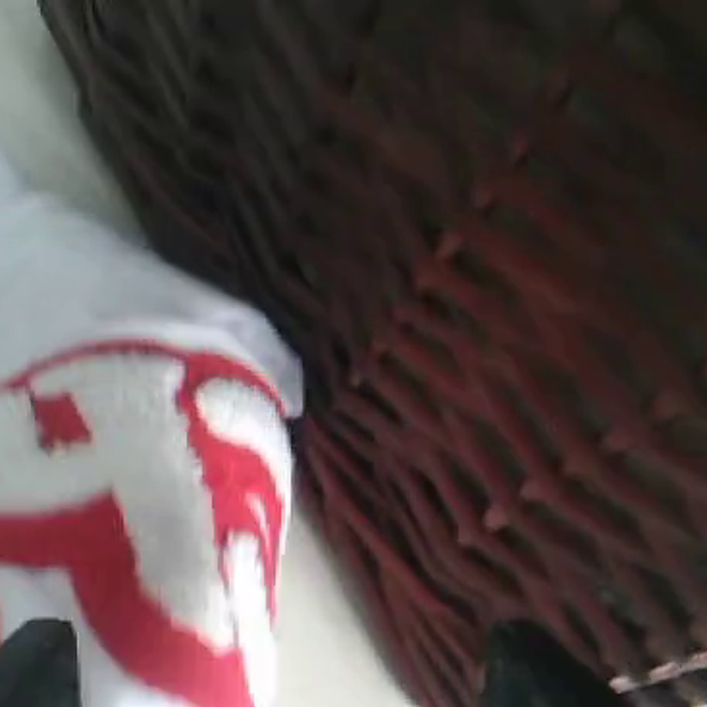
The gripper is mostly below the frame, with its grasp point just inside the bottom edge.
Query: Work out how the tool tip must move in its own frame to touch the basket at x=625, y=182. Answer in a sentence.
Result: Shift 0.046 meters to the right, 0.058 meters up and 0.026 meters forward.
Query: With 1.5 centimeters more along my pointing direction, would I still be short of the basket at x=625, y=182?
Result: yes
